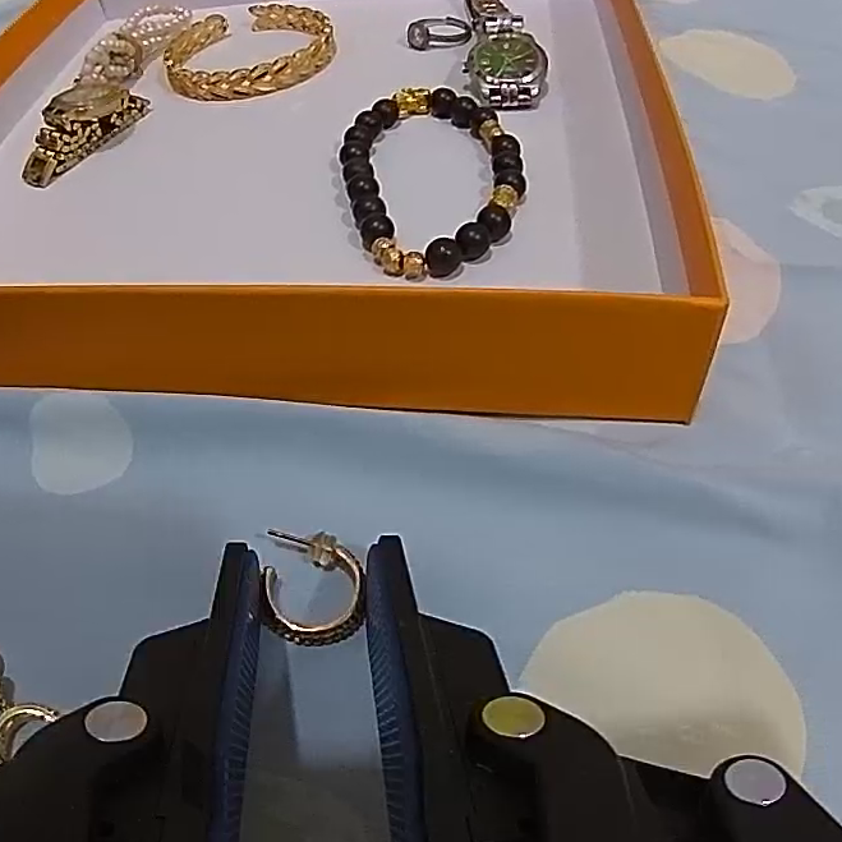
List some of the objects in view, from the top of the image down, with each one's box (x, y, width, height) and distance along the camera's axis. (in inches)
- gold braided bangle: [162, 4, 174, 97], 9.3 in
- pearl bracelet: [78, 5, 114, 79], 10.3 in
- silver ring: [406, 17, 68, 34], 9.9 in
- gold wristwatch: [23, 79, 126, 109], 8.9 in
- black bead bracelet: [339, 87, 187, 193], 6.7 in

